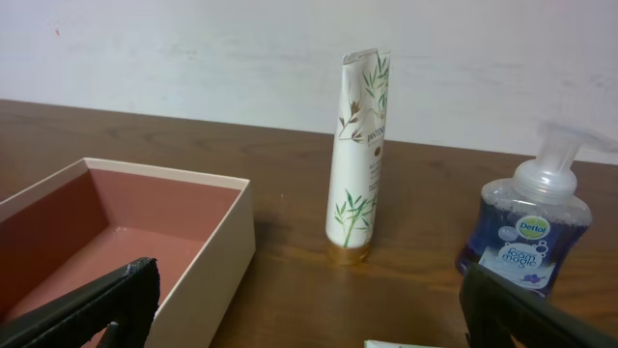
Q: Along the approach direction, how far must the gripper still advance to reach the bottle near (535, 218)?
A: about 0.144 metres
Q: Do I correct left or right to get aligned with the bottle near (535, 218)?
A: right
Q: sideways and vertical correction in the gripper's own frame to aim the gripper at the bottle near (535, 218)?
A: 0.186 metres to the right, then 0.068 metres down
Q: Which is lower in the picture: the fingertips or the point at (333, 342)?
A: the point at (333, 342)
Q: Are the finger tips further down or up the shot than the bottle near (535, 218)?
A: down
